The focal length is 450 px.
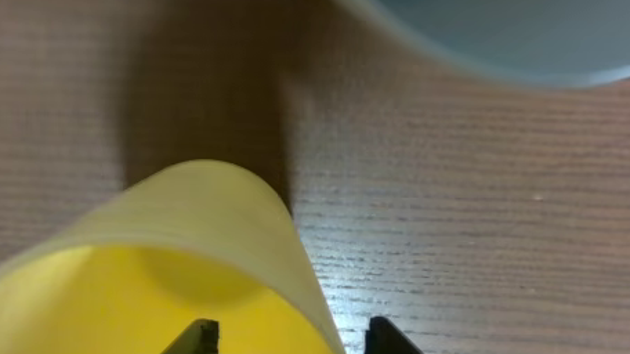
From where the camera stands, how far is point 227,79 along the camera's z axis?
140 millimetres

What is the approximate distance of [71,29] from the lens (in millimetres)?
131

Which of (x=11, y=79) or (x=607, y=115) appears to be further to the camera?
(x=607, y=115)

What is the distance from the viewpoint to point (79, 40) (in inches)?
5.18

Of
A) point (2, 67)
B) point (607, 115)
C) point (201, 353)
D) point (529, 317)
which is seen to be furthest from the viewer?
point (529, 317)

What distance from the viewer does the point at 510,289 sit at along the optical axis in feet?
0.566

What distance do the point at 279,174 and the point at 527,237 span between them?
9.3 cm

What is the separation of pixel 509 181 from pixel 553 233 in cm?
2.8

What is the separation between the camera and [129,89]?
5.41 inches

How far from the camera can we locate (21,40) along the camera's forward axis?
0.130m

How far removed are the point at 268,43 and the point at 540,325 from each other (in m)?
0.147

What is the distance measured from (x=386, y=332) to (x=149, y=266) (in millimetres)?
89

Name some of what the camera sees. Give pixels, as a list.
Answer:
- yellow cup [112, 291]

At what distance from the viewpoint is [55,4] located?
12.8 cm

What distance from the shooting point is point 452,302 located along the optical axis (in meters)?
0.172

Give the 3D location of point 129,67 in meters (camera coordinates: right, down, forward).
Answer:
(-0.058, -0.034, 0.136)

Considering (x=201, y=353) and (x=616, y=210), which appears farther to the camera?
(x=616, y=210)

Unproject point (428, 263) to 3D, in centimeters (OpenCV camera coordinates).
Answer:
(4.1, 3.1, 16.6)
